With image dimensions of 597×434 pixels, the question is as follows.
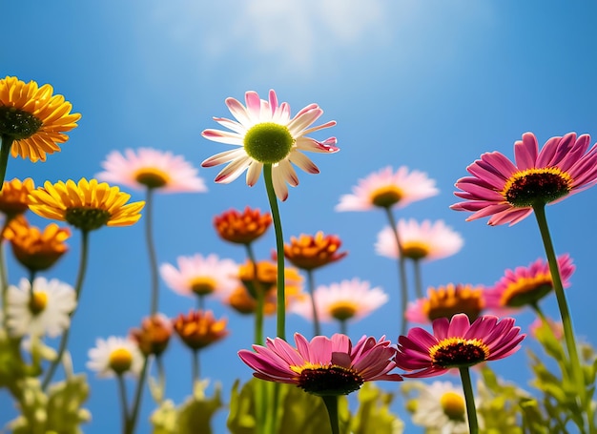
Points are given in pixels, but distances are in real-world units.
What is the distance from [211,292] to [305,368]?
545 millimetres

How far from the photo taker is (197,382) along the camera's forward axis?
19.7 inches

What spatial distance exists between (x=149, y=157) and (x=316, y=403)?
0.50 meters

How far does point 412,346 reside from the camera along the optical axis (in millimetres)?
230

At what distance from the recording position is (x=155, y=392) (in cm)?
57

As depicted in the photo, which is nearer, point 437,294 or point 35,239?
point 35,239

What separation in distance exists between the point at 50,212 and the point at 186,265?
1.67 feet

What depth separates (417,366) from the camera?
0.23 metres

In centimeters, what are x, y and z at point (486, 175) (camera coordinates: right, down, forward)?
(8, -2, 27)

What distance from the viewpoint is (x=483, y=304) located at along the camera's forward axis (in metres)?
0.58

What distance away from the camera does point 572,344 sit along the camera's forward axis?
24 cm

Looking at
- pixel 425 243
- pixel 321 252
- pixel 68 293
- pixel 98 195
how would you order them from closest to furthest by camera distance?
pixel 98 195 → pixel 321 252 → pixel 68 293 → pixel 425 243

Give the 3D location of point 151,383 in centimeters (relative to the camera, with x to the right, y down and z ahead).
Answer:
(-14, 16, 58)

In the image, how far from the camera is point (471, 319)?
1.86 feet

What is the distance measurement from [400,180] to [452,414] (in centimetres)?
31

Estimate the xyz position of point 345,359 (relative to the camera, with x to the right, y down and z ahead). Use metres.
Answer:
(0.02, 0.05, 0.21)

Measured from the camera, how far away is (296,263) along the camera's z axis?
488 millimetres

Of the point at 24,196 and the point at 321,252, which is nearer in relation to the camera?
the point at 24,196

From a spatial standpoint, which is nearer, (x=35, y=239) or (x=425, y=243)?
(x=35, y=239)

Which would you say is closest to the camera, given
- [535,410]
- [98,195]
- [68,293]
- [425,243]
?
[98,195]

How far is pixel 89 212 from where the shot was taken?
12.7 inches

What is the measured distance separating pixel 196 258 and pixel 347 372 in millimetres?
599

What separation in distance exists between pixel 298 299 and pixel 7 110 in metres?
0.40
